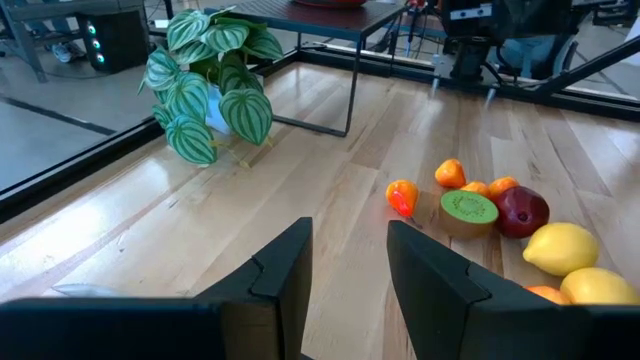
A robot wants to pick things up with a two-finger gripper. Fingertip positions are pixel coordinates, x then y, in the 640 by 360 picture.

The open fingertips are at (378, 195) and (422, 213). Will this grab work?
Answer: Yes

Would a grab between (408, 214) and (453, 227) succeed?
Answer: No

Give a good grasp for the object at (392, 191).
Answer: [[379, 197], [421, 208]]

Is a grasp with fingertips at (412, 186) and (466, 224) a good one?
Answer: No

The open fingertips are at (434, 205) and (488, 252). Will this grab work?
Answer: Yes

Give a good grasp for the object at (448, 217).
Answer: [[434, 200], [491, 258]]

